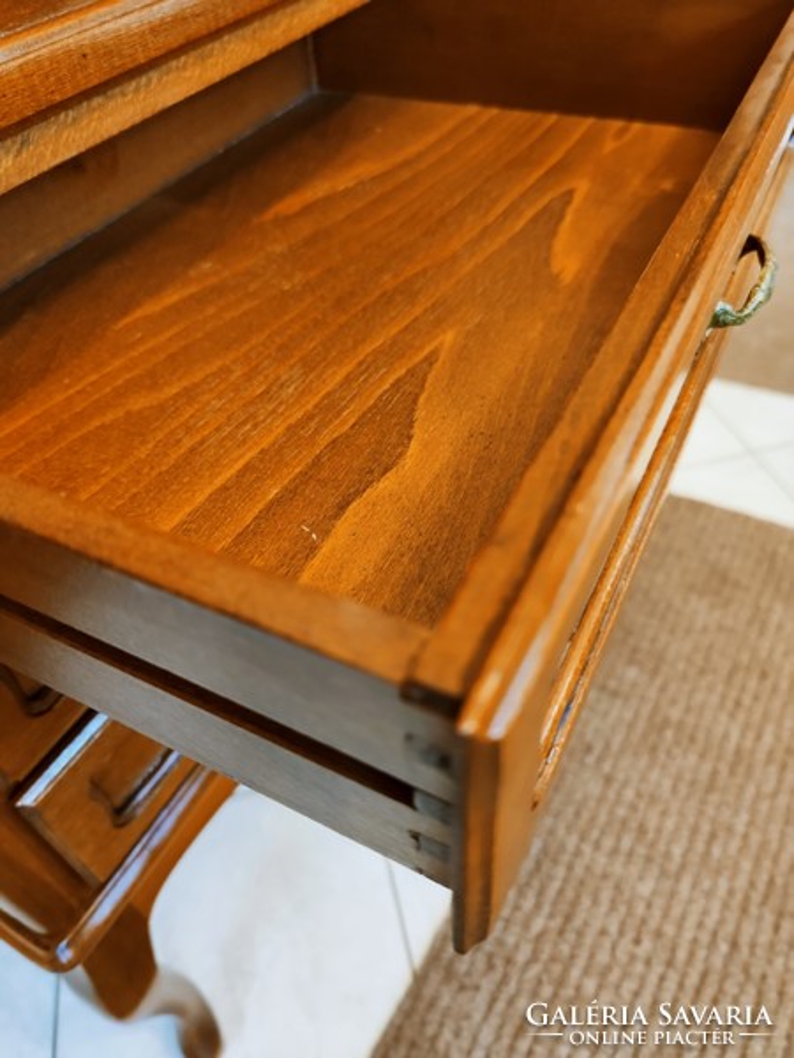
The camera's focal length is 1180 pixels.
- depth of the metal drawer handle ring
- 0.821 meters.
- If I'm looking through this camera, how far away is the spot at 299,274?
- 0.908 meters.
- What is the Euclidean distance between the spot at 606,182 and the metal drawer handle ring at 756,291?
- 0.208 meters.
